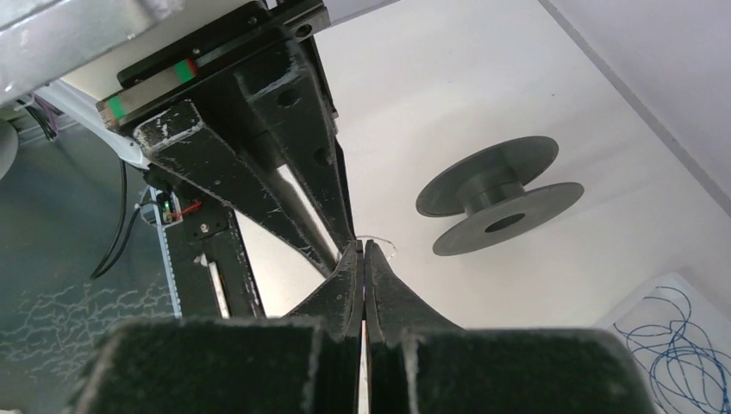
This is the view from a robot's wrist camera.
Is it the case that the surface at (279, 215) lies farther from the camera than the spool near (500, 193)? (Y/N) N.
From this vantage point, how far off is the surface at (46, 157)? About 71.4cm.
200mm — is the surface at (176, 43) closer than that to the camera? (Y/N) Y.
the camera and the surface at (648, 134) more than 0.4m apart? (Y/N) Y.
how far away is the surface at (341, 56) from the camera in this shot About 74.1cm.
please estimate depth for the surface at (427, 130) About 66.0cm.
